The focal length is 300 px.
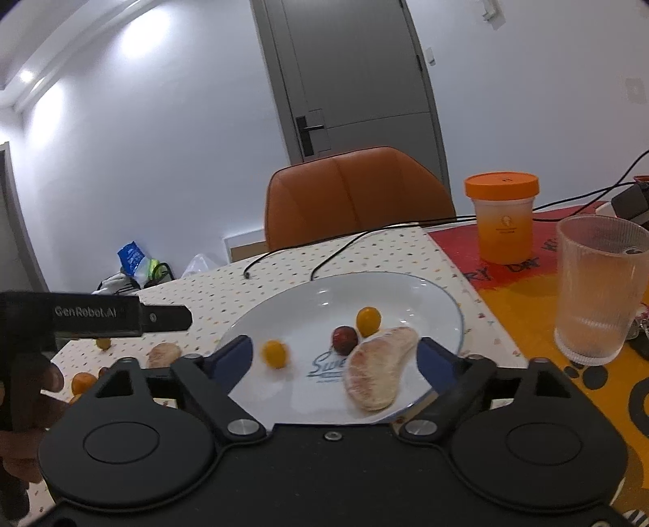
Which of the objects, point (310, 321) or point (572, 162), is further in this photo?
point (572, 162)

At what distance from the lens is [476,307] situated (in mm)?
272

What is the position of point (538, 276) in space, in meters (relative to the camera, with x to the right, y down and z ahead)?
(0.244, 0.009, 0.303)

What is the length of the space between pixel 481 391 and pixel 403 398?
0.410 feet

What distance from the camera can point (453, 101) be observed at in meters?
1.270

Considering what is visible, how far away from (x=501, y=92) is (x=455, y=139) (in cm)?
57.8

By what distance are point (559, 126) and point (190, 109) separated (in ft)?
6.039

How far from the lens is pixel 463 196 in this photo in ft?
4.977

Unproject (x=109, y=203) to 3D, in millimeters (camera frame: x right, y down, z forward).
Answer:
(-1608, -469, 1706)

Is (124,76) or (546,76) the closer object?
(546,76)

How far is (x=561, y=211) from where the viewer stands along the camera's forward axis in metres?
0.457

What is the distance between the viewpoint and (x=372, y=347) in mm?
230

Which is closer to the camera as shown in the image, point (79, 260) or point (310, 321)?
point (310, 321)

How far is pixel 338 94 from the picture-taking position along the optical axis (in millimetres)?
1506

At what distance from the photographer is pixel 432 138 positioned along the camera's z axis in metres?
1.587

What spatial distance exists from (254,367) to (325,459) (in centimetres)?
22.6

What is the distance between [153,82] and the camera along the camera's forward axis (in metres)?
1.415

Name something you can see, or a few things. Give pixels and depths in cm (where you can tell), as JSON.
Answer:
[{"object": "white plate", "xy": [442, 304], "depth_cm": 24.2}, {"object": "orange-lidded jar", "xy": [503, 217], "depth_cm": 32.4}, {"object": "peeled pomelo segment", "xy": [379, 371], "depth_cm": 20.8}, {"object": "dark red fruit", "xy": [345, 339], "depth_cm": 25.0}, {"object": "ribbed glass", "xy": [598, 288]}]
